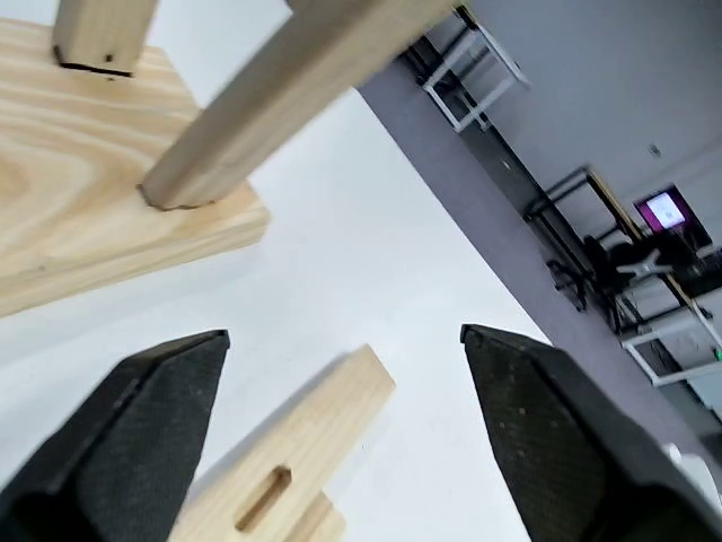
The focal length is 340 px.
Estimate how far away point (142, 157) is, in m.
0.17
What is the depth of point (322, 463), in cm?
16.5
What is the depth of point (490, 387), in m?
0.09
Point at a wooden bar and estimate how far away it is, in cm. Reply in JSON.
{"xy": [334, 42], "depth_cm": 10.7}
